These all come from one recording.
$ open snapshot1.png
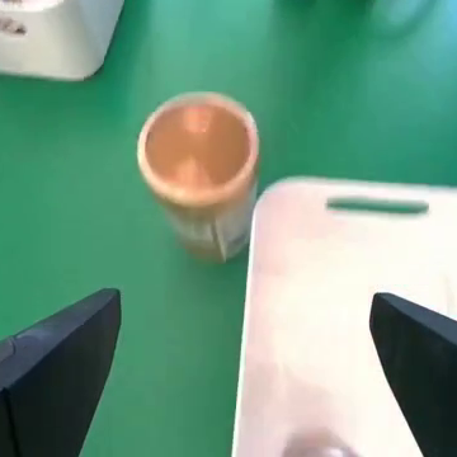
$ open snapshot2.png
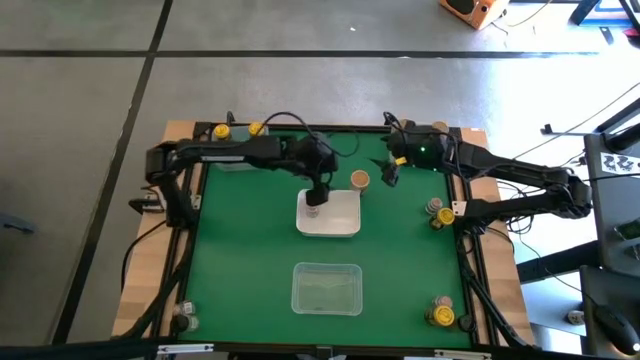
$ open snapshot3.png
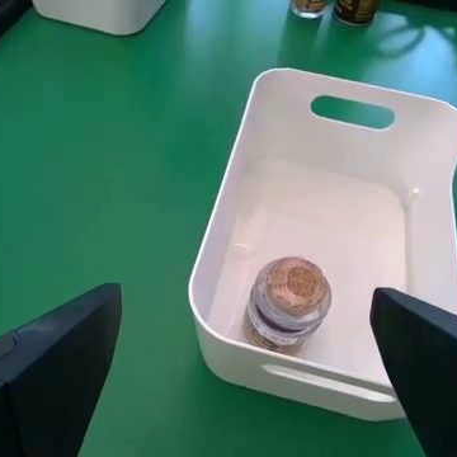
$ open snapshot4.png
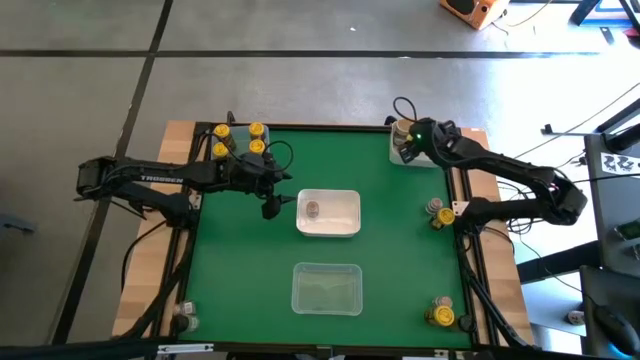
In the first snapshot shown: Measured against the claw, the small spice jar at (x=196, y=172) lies left.
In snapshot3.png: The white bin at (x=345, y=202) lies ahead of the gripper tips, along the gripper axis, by 208 mm.
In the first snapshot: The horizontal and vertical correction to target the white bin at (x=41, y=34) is 139 mm left and 91 mm up.
